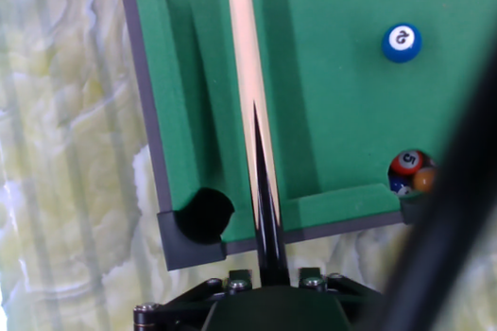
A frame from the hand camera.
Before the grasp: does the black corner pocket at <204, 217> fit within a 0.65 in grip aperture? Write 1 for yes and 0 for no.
0
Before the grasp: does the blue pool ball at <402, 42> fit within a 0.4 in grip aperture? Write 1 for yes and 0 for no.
0
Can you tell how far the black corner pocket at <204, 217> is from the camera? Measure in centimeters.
about 29.1 cm
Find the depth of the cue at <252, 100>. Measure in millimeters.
about 264 mm
